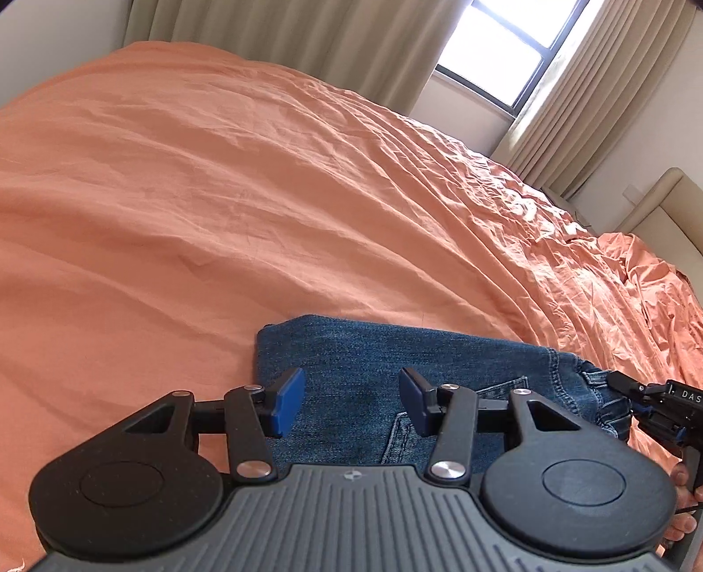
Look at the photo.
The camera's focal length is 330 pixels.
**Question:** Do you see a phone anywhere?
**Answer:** No.

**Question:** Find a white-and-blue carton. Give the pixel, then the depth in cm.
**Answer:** Not in this picture.

